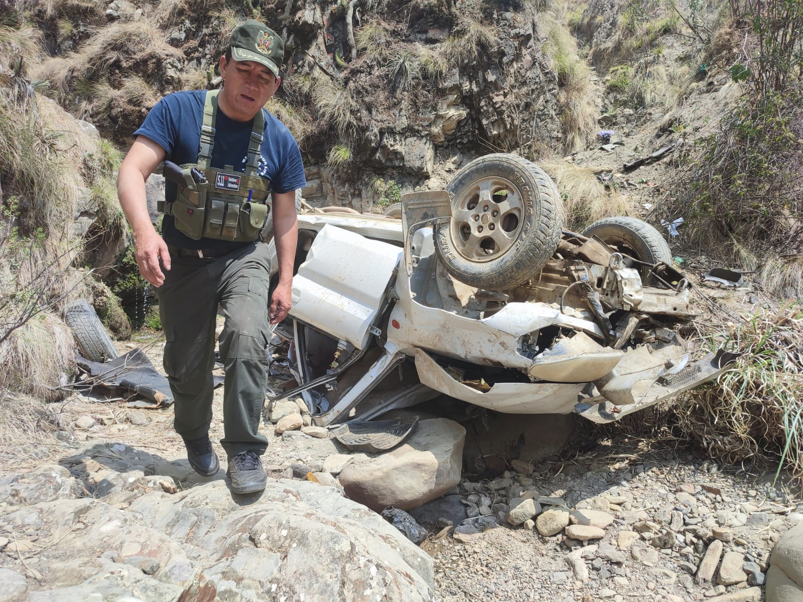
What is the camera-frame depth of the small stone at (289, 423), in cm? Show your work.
Edges: (275, 426), (303, 419)
Actual size across the view: about 22.5 cm
Size in pixels = sqrt((303 - 275)^2 + (426 - 419)^2) = 29 px
Focal length: about 560 px
Distance from the camera = focal length * actual size / size in pixels = 560 * 22.5 / 29 = 434.5 cm
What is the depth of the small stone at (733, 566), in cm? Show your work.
Edges: (731, 551), (731, 585)
Actual size across the view: about 17.2 cm
Size in pixels = 585 - 551 = 34 px
Distance from the camera = focal length * actual size / size in pixels = 560 * 17.2 / 34 = 283.3 cm
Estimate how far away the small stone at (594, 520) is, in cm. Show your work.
Edges: (570, 514), (612, 522)
Actual size across the view: about 25.5 cm
Size in pixels = sqrt((612 - 570)^2 + (522 - 514)^2) = 43 px
Distance from the camera = focal length * actual size / size in pixels = 560 * 25.5 / 43 = 332.1 cm
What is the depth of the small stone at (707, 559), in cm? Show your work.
Edges: (719, 540), (700, 584)
Actual size across the view: about 25.0 cm
Size in pixels = sqrt((719 - 700)^2 + (584 - 540)^2) = 48 px
Distance from the camera = focal length * actual size / size in pixels = 560 * 25.0 / 48 = 291.7 cm
